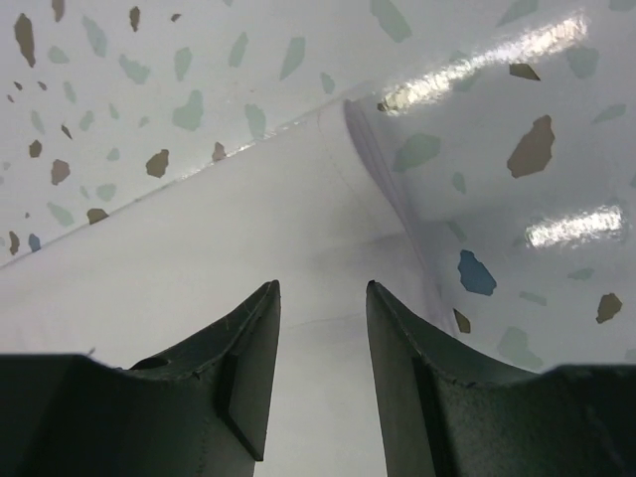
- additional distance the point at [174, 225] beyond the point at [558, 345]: 5.2 cm
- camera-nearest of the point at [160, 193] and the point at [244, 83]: The point at [244, 83]
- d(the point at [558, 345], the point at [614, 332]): 2.0 cm
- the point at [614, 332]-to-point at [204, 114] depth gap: 3.4 cm
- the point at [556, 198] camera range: 14.2 cm
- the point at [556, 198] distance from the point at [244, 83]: 13.5 cm
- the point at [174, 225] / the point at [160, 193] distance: 1.8 cm
